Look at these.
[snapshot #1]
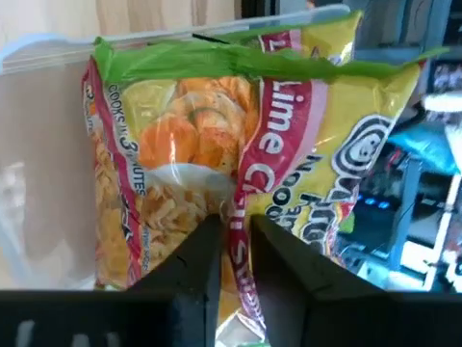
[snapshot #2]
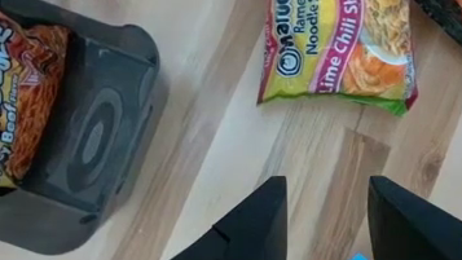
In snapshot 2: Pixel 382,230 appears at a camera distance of 8.9 centimeters.
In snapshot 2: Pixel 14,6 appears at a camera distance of 28.7 centimeters.
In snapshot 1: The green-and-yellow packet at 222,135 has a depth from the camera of 9.2 centimeters.
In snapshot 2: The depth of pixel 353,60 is 28.3 centimeters.
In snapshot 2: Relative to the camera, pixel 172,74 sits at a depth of 33.1 centimeters.
